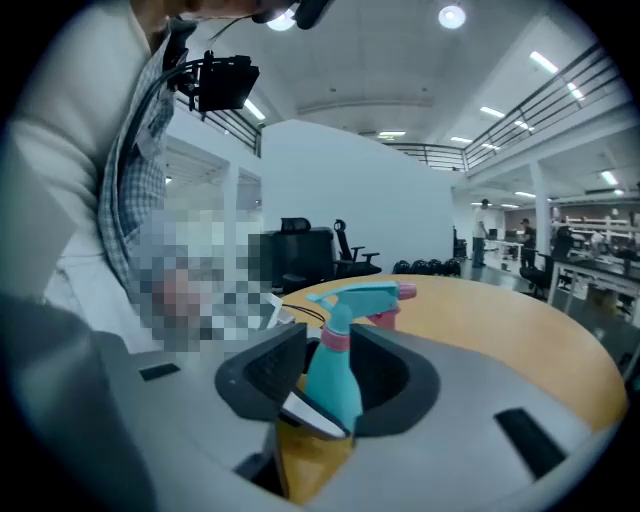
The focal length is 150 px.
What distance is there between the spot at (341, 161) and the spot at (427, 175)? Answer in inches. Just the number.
69.5
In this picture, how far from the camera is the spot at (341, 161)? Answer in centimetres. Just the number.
264.2
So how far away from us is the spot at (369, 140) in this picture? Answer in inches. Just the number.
101.0
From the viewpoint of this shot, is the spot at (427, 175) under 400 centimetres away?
Yes.
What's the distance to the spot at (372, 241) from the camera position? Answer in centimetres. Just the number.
267.3
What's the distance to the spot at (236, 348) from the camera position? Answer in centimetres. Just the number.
6.2
